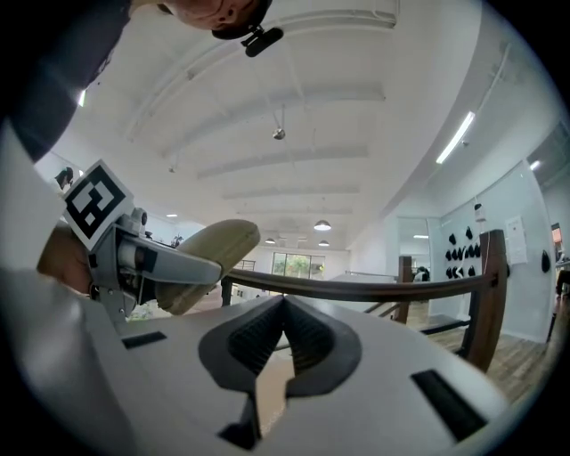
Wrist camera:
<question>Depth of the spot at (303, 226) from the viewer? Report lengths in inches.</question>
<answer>283.0 in.</answer>
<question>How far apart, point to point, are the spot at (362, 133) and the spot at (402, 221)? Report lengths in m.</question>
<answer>2.382 m.</answer>
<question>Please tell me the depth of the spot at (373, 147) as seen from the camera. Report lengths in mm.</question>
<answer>2410 mm.</answer>
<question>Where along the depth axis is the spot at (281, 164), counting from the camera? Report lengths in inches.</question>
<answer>143.6 in.</answer>
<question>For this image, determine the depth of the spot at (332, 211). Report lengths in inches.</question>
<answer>221.9 in.</answer>
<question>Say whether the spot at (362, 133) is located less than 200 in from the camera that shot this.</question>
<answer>Yes.</answer>
